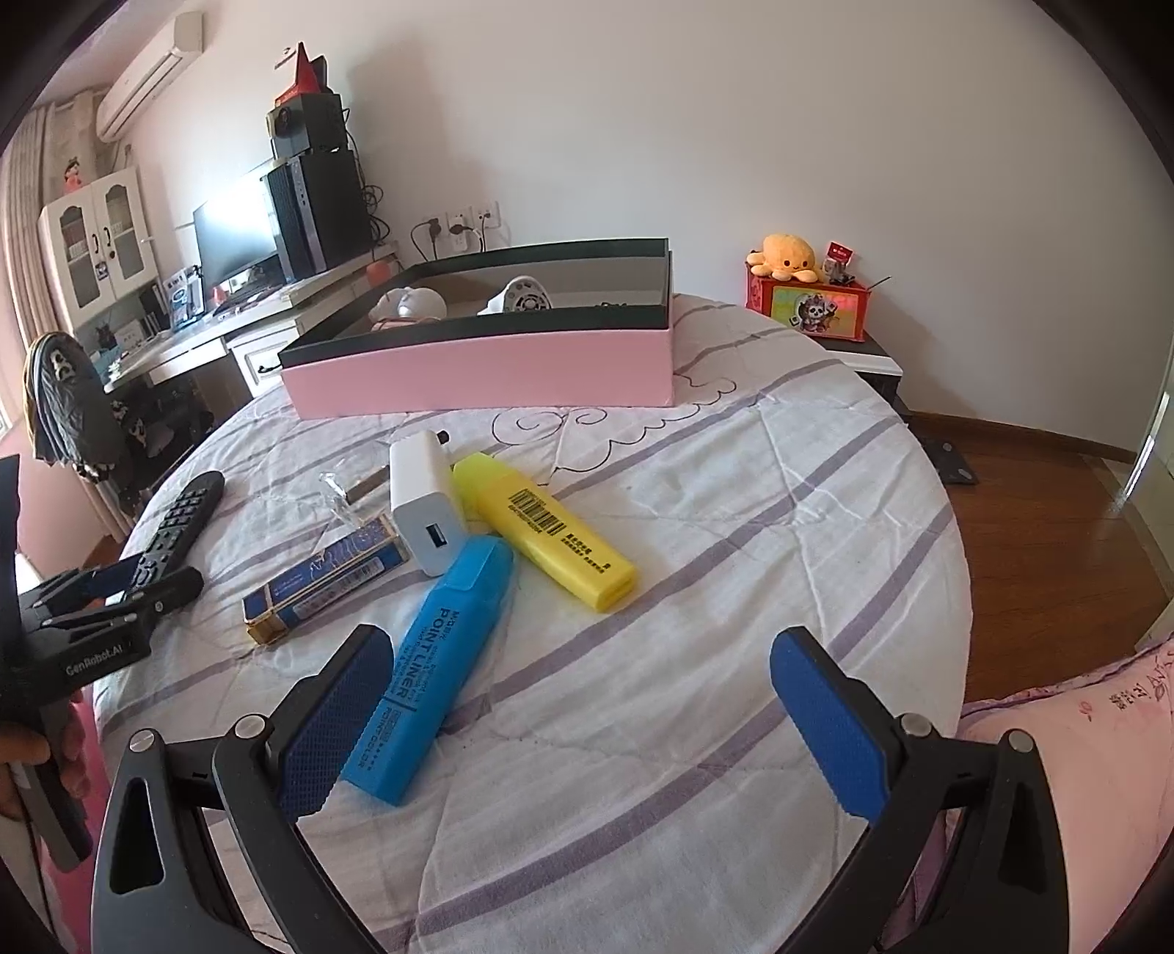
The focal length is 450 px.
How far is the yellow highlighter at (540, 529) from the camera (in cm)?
18.1
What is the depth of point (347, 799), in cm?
10.3
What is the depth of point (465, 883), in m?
0.083
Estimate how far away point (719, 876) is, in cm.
7.9
